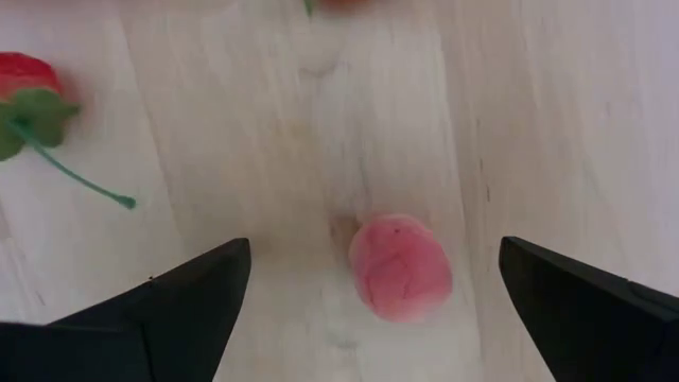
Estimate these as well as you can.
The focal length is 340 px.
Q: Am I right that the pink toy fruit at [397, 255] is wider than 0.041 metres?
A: No
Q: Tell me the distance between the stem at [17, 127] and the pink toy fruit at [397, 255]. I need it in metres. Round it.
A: 0.11 metres
